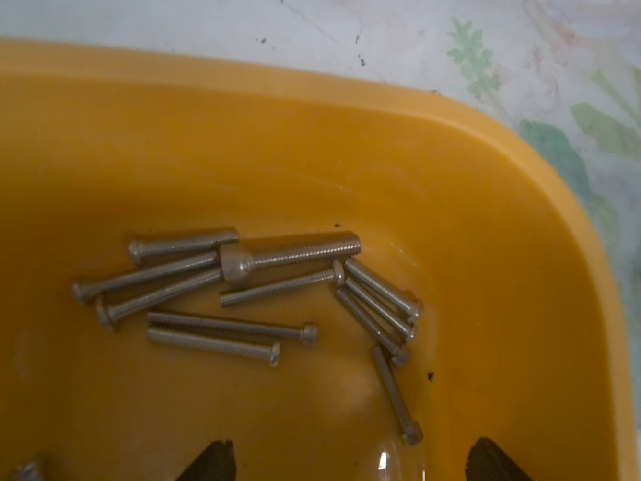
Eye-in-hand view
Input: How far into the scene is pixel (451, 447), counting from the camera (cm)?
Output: 11.1 cm
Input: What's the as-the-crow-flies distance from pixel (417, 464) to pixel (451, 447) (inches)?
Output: 0.6 in
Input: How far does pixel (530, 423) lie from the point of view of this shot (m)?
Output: 0.079 m
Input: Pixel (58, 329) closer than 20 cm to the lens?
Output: yes
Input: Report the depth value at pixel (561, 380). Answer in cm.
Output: 7.2 cm
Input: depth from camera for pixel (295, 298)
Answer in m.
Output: 0.116 m
